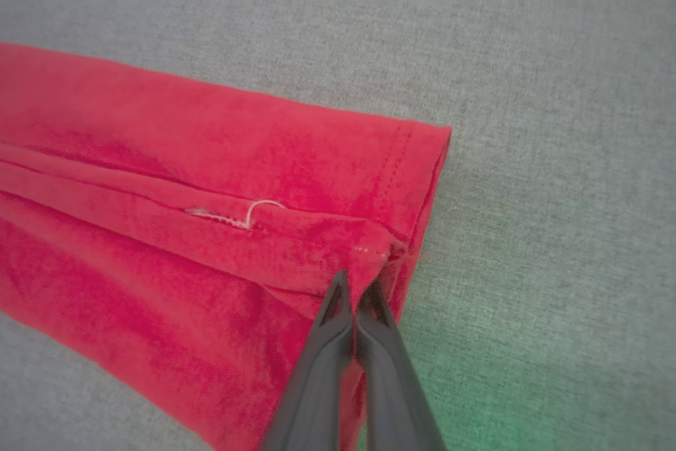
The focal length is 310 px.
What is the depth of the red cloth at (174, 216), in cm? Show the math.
Physical span ≈ 12.3 cm
Opposite edges: (140, 391), (201, 82)
Span in pixels = √((201 - 140)² + (391 - 82)²) = 315 px
Distance = focal length · physical span / span in pixels = 310 · 12.3 / 315 = 12.1 cm
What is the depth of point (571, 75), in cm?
13.3
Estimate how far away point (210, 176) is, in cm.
11.6
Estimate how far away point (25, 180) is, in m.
0.12
